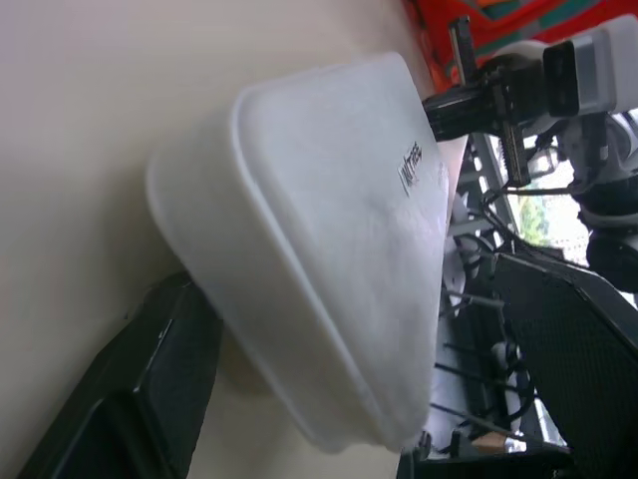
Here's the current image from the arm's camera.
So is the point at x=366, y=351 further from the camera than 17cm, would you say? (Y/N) N
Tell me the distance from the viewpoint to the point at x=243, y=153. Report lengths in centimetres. about 6.4cm
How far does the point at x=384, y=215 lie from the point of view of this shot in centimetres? about 10.4cm
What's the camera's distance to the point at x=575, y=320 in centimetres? about 6.9cm
